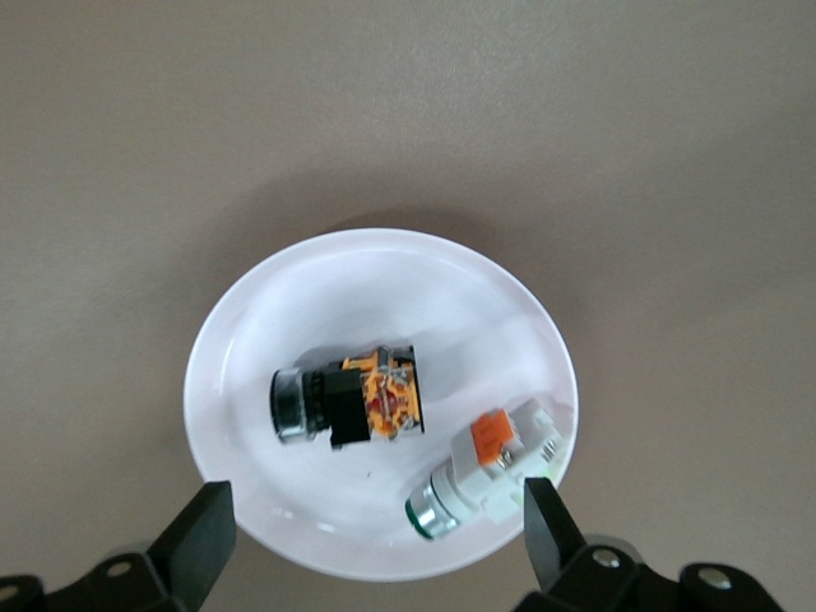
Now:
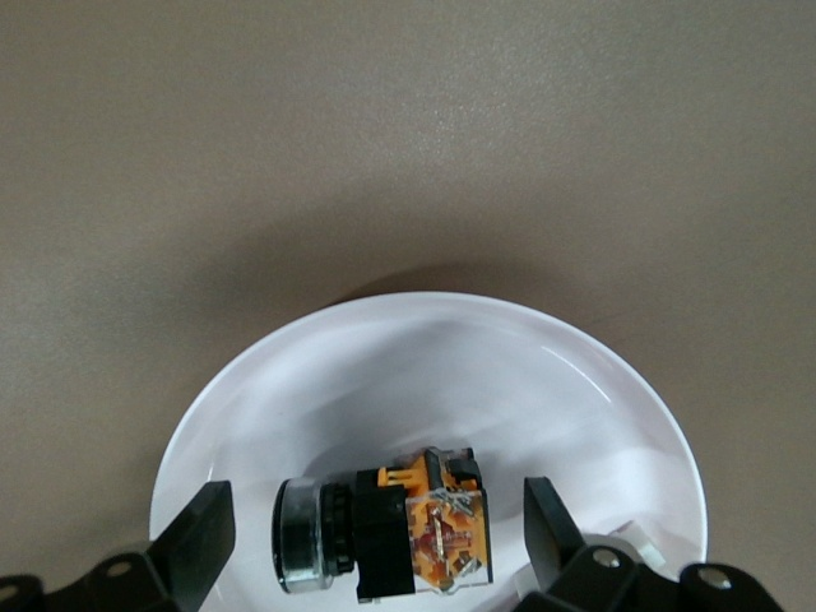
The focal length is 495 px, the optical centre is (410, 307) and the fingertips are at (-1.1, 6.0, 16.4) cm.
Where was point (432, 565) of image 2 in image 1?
[382, 421]
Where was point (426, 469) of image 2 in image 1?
[377, 358]
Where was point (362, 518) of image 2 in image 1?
[331, 388]
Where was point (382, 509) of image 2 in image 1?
[345, 382]
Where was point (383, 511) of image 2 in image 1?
[345, 383]
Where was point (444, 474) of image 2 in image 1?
[390, 360]
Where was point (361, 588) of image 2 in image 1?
[333, 437]
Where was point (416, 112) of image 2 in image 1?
[359, 100]
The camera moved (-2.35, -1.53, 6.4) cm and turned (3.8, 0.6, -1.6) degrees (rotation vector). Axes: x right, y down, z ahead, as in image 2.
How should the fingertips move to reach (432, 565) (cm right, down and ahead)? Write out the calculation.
Match in image 1: (382, 421)
Lens distortion: small
With the camera's turn undone = (382, 421) rotated by (-3.8, -0.6, 1.6) degrees = (373, 455)
Parallax in y = 455 − 565 = -110 px
Pixels from centre = 455 − 307 = 148 px
Depth = (focal length × move down − pixels from centre × move ahead) ÷ parallax = (495 × (-1.53) − 148 × 6.4) ÷ (-110) = (-757.35 − 947.2) ÷ (-110) = -1704.55 ÷ (-110) = 15.5 cm
Right of the camera = (x − centre x) × depth ÷ focal length = (432 − 410) × 15.5 ÷ 495 = 0.7 cm
Down from the camera = (y − centre y) × depth ÷ focal length = (565 − 307) × 15.5 ÷ 495 = 8.1 cm
Offset = (right, down, depth) − fingertips = (0.7, 8.1, 15.5) − (-1.1, 6.0, 16.4) = (1.8, 2.1, -0.9) cm
If I closed now, would that point be between the fingertips? no
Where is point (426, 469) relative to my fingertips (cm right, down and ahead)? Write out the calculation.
Match in image 1: (377, 358)
Lens distortion: small
With the camera's turn undone = (377, 358) rotated by (-3.8, -0.6, 1.6) degrees = (370, 390)
Parallax in y = 390 − 469 = -79 px
Pixels from centre = 390 − 307 = 83 px
Depth = (focal length × move down − pixels from centre × move ahead) ÷ parallax = (495 × (-1.53) − 83 × 6.4) ÷ (-79) = (-757.35 − 531.2) ÷ (-79) = -1288.55 ÷ (-79) = 16.3 cm
Right of the camera = (x − centre x) × depth ÷ focal length = (426 − 410) × 16.3 ÷ 495 = 0.5 cm
Down from the camera = (y − centre y) × depth ÷ focal length = (469 − 307) × 16.3 ÷ 495 = 5.3 cm
Offset = (right, down, depth) − fingertips = (0.5, 5.3, 16.3) − (-1.1, 6.0, 16.4) = (1.6, -0.7, -0.1) cm
If I closed now, would that point be between the fingertips? yes
